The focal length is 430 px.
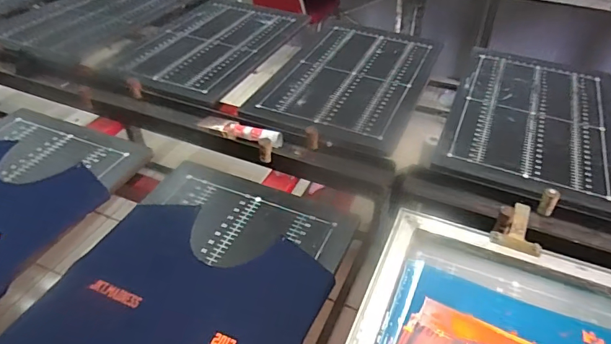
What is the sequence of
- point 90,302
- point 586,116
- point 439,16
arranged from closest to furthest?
point 90,302, point 586,116, point 439,16

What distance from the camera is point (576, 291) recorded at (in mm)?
637

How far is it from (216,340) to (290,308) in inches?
4.45

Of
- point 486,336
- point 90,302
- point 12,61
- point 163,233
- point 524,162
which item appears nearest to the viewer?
point 486,336

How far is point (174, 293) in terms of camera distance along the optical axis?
0.682 metres

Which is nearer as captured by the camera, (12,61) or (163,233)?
(163,233)

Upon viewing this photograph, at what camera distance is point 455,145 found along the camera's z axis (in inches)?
35.49

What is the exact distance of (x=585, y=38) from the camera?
1996 millimetres

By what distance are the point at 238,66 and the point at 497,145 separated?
28.06 inches

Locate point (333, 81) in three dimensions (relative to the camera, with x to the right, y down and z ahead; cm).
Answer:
(7.5, -24.0, 111.5)

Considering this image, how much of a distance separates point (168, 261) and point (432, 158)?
541 millimetres

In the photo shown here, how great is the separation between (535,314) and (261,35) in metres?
1.055

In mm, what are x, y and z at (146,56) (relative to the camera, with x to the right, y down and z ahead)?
(-433, -321, 1207)

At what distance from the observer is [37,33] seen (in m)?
1.377

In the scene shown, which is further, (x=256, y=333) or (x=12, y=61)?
(x=12, y=61)

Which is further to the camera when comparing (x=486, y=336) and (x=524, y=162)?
(x=524, y=162)

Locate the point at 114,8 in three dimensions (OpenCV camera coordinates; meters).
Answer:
(-0.628, -0.544, 1.462)

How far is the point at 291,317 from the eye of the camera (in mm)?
652

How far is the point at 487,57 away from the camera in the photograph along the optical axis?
3.867 feet

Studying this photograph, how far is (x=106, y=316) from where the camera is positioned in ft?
2.150

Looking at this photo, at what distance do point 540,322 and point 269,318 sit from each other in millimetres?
405

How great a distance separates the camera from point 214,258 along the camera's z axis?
28.75 inches

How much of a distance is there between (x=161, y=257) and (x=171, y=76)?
0.573m
